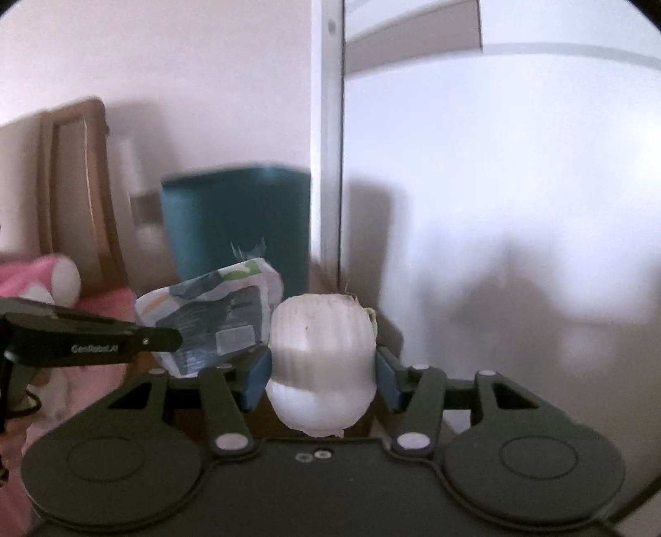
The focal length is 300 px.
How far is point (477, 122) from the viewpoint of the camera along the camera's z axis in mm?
330

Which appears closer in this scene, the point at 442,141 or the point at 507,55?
the point at 507,55

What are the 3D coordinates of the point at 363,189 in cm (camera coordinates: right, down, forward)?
(7.5, -19.6, 60.8)

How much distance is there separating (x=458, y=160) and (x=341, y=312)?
364mm

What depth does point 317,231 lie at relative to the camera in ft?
2.398

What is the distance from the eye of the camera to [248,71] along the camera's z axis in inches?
22.01

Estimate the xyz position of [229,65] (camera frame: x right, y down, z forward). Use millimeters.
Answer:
(-228, -506, 541)

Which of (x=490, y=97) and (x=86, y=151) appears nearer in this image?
(x=490, y=97)

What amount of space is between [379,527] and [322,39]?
2.477 ft

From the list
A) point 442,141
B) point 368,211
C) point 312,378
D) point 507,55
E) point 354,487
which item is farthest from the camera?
point 368,211

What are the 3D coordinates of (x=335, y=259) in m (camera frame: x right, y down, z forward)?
(0.019, -0.060, 0.761)

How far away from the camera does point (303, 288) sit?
42.0 cm

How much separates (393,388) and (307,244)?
1.056ft

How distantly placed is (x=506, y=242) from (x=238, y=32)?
2.369ft

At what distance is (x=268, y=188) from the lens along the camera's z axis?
330 millimetres

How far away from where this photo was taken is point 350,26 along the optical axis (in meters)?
0.486

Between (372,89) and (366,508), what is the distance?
0.622 meters

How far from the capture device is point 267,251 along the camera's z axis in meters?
0.365

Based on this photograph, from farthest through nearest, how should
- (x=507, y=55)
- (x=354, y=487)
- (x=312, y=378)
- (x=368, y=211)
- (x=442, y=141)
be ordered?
(x=368, y=211)
(x=442, y=141)
(x=507, y=55)
(x=312, y=378)
(x=354, y=487)

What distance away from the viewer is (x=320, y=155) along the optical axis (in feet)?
2.079

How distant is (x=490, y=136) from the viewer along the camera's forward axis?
321 mm

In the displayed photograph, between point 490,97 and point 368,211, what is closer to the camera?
point 490,97

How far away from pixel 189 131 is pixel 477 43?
60.4 cm
